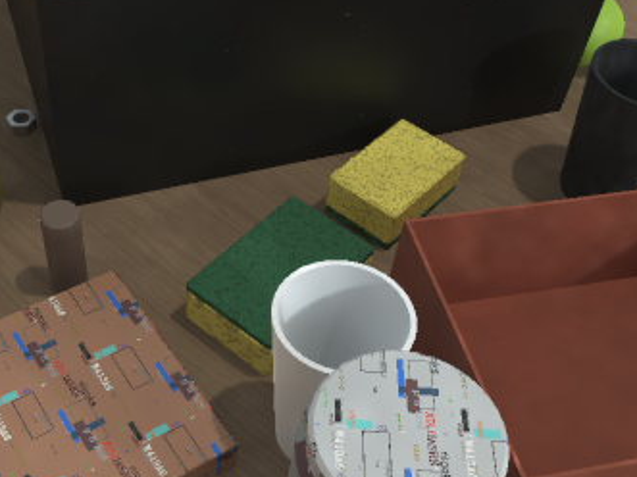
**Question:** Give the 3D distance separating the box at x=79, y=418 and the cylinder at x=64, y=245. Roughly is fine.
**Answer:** 11 centimeters

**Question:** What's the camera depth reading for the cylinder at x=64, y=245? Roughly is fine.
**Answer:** 53 centimeters

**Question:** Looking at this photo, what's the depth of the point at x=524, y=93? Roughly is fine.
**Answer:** 72 centimeters

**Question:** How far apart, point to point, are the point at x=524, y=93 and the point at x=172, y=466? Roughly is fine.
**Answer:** 41 centimeters

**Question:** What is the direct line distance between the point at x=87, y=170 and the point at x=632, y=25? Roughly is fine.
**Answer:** 52 centimeters

